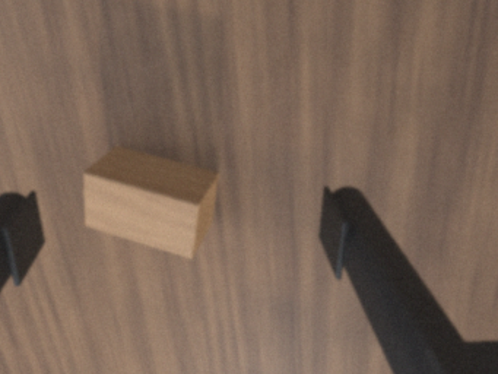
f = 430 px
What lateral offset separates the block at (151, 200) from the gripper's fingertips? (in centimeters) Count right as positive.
-1.6
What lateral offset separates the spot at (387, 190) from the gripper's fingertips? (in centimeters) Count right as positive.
+9.1
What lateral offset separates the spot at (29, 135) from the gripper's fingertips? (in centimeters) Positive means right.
-9.0
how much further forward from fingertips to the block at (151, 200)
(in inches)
1.4
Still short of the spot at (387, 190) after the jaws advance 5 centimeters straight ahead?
No.
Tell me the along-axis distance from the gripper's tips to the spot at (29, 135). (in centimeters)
9.2
